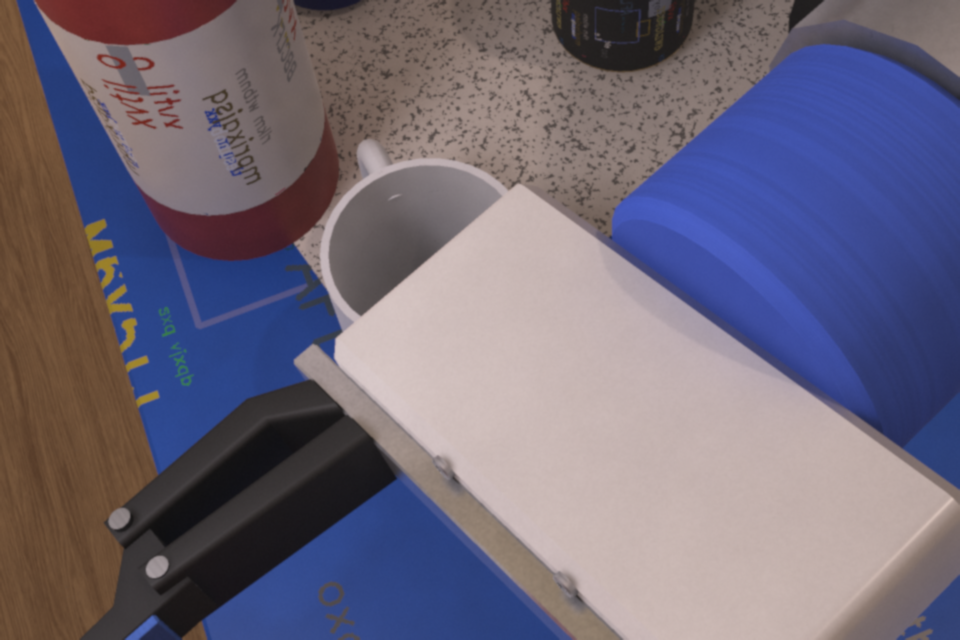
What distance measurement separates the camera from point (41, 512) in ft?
5.097

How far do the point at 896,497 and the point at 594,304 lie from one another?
0.221 feet

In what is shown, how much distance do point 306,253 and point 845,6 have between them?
15.05 inches

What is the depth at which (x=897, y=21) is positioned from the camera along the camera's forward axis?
0.830 feet

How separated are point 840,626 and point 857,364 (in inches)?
1.75

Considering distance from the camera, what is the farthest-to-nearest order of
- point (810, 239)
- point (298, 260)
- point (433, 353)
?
point (298, 260), point (433, 353), point (810, 239)

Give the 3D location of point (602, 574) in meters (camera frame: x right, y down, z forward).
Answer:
(0.020, 0.042, 0.233)

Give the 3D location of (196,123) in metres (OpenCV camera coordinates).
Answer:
(-0.106, -0.073, 0.524)

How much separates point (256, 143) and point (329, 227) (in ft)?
0.221

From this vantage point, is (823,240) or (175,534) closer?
(823,240)

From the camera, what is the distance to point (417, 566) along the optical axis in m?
0.553

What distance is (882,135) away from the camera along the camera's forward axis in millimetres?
243

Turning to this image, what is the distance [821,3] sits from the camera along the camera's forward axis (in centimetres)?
27.7

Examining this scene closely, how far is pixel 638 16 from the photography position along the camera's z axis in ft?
1.991

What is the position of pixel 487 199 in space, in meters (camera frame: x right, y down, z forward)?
(0.003, -0.044, 0.518)

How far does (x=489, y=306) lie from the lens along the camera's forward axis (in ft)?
0.891

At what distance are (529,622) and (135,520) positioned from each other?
292 mm

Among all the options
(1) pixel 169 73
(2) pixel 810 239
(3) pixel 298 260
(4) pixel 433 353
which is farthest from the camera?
(3) pixel 298 260

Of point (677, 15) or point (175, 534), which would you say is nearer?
point (175, 534)

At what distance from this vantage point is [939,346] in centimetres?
24.3

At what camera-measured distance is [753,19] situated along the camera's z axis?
65.6 cm
